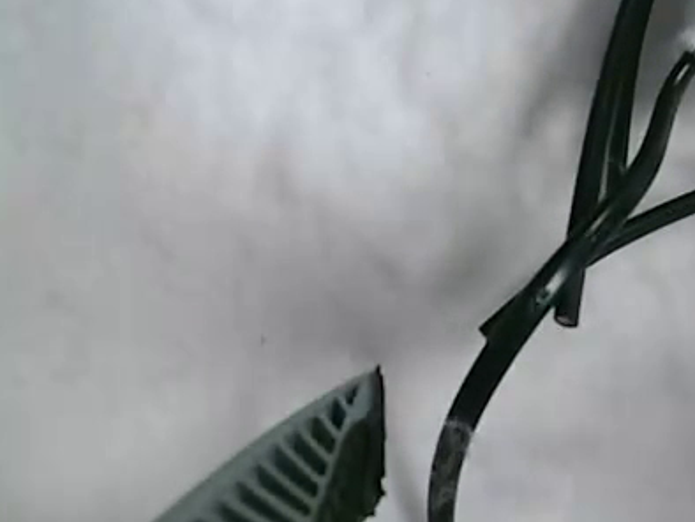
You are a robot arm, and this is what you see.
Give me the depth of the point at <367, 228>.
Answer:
16.3 cm.
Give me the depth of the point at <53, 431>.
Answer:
17.7 cm.
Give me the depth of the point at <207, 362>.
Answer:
17.0 cm.
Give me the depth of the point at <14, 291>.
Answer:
17.7 cm.
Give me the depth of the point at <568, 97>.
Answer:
15.4 cm.
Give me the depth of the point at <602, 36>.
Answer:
15.2 cm.
